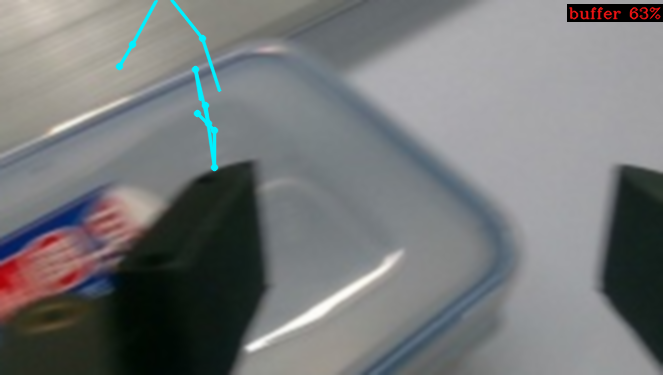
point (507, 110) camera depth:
0.270 metres
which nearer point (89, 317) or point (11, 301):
Point (89, 317)
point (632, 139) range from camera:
0.254 metres
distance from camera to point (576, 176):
0.241 metres
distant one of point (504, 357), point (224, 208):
Point (504, 357)
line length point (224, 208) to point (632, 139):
0.226 metres
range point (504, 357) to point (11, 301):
0.145 metres
